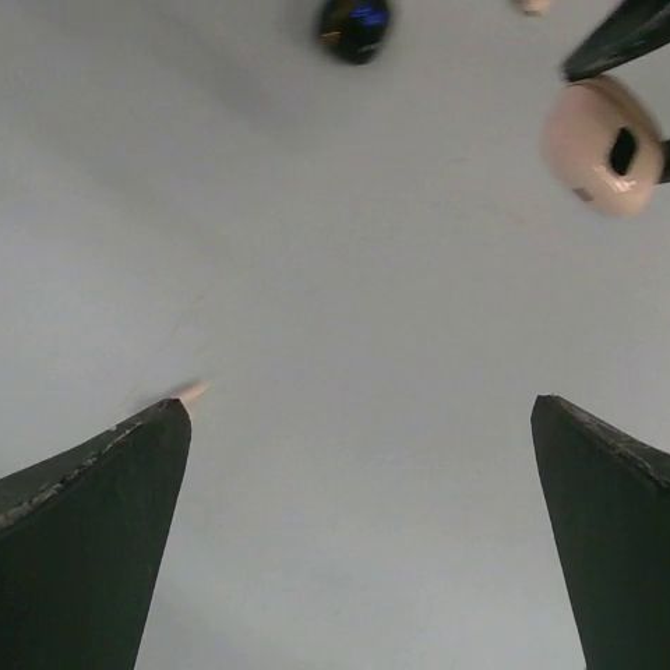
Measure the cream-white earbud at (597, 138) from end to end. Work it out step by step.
True size ≈ 5.0 cm
Opposite edges: (557, 101), (653, 189)
Size in pixels = sqrt((653 - 557)^2 + (189 - 101)^2) = 130 px
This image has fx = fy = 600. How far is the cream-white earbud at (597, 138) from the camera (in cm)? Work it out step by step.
Distance = focal length * true size / size in pixels = 600 * 5.0 / 130 = 23.1 cm
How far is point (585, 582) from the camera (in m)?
0.11
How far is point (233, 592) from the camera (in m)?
0.32
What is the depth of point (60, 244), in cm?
33.0
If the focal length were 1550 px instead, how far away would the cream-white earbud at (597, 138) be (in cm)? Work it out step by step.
Distance = focal length * true size / size in pixels = 1550 * 5.0 / 130 = 59.6 cm
